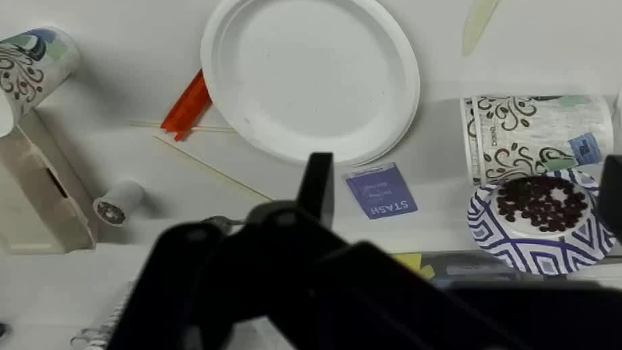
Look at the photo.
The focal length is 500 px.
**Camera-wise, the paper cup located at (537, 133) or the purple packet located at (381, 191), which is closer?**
the paper cup

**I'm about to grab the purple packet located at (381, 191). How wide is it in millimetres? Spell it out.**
sixty-five millimetres

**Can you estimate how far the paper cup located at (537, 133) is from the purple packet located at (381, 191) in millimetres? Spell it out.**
two hundred sixteen millimetres

